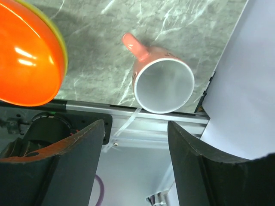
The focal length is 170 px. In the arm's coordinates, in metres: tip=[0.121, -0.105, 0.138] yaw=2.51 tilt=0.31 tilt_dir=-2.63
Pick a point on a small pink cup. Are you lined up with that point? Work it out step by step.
Small pink cup: at (162, 81)
Where the gripper would land: (126, 66)
Error right in the image ≈ 0.048 m
Error up in the image ≈ -0.012 m
Image right, in the arm's axes = (cos(yaw), sin(yaw)) = (cos(2.51), sin(2.51)) = (-0.807, 0.590)
Image up, in the arm's axes = (-sin(yaw), cos(yaw)) = (-0.590, -0.807)
Move = error right · image right + error up · image up = 0.048 · (-0.807, 0.590) + (-0.012) · (-0.590, -0.807) = (-0.032, 0.038) m
New position = tip + move = (0.121, -0.105) + (-0.032, 0.038) = (0.089, -0.067) m
Length of the move = √((-0.032)² + 0.038²) = 0.050 m
Lined up (within 0.02 m)? 0.050 ≥ 0.02, so no
